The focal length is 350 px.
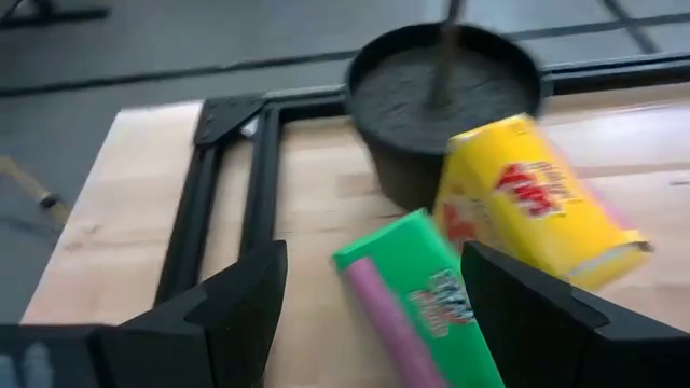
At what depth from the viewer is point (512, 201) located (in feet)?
0.446

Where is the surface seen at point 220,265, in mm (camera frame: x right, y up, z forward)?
(-99, -53, 272)

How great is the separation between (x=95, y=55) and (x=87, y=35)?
0.288 m

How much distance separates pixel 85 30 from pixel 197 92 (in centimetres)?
116.1

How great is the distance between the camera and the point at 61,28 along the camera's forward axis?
7.629 feet

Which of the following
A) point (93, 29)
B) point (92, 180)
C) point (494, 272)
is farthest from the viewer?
point (93, 29)

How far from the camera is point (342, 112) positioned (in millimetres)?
345

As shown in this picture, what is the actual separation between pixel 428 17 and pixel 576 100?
1975mm

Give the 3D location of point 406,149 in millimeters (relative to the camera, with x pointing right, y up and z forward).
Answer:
(32, 26, 190)

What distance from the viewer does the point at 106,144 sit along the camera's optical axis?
0.359 m

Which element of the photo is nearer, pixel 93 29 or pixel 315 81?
pixel 315 81

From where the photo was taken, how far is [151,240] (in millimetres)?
289

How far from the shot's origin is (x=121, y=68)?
2.006 m

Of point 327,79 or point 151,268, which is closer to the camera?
point 151,268

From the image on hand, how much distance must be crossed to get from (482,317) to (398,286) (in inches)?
1.37

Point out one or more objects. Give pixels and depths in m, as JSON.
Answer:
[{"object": "green box", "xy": [419, 302], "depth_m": 0.119}, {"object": "yellow box", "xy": [535, 199], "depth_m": 0.132}]

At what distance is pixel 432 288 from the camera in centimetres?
12.0

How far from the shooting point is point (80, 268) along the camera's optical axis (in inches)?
11.05
